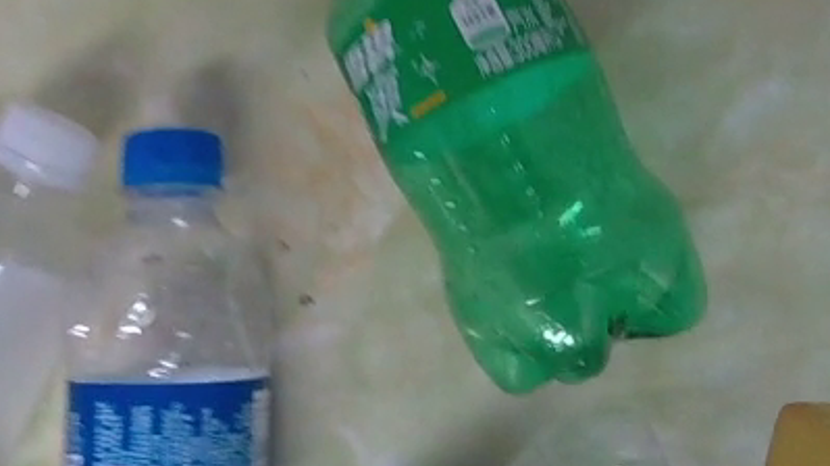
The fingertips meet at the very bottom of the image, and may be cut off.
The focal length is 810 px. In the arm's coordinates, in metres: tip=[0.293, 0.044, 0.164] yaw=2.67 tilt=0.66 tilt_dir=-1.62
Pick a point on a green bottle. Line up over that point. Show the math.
Green bottle: at (508, 138)
Spot straight below the gripper: (497, 356)
Error right in the image ≈ 0.008 m
Error up in the image ≈ 0.051 m
Image right, in the arm's axes = (cos(yaw), sin(yaw)) = (cos(2.67), sin(2.67)) = (-0.891, 0.454)
Image up, in the arm's axes = (-sin(yaw), cos(yaw)) = (-0.454, -0.891)
Move = error right · image right + error up · image up = 0.008 · (-0.891, 0.454) + 0.051 · (-0.454, -0.891) = (-0.030, -0.042) m
New position = tip + move = (0.293, 0.044) + (-0.030, -0.042) = (0.263, 0.002) m
Distance to move = √((-0.030)² + (-0.042)²) = 0.052 m
Lined up before moving (within 0.02 m)? 0.052 ≥ 0.02, so no
